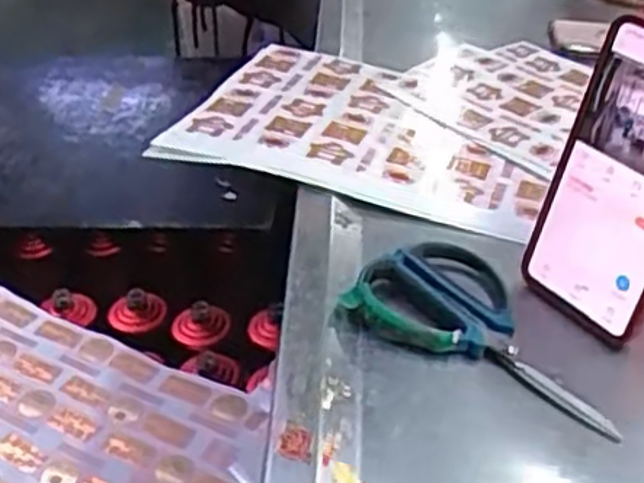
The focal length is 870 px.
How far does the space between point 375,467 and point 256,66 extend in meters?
0.429

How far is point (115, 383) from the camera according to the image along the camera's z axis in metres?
1.011

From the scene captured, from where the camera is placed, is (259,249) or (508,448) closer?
(508,448)

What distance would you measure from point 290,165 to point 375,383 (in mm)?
201

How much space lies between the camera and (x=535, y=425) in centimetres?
43.8

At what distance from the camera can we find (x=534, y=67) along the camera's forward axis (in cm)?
81.8

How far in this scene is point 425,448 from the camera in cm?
42.4

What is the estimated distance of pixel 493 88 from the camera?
0.767 metres

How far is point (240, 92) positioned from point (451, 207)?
20.9 centimetres

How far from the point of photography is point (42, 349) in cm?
105.7

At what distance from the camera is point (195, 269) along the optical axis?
1.252 m

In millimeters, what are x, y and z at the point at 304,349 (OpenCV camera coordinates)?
(-9, 58, 468)

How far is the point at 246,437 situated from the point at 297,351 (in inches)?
19.45

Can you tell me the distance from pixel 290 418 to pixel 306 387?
22 millimetres

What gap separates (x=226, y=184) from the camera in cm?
128.3

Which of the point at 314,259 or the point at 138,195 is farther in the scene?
the point at 138,195

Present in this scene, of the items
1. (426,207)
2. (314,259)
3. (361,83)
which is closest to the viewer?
(314,259)

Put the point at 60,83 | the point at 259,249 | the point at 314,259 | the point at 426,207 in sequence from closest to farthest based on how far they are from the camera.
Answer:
the point at 314,259 < the point at 426,207 < the point at 259,249 < the point at 60,83

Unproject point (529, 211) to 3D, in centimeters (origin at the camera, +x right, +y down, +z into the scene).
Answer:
(14.5, -2.1, 60.6)

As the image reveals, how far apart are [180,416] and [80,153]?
637 mm

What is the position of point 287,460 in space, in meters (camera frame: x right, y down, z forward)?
(-0.016, 0.102, 0.411)

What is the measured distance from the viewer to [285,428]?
42.3cm

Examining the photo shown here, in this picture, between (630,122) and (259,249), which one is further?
(259,249)
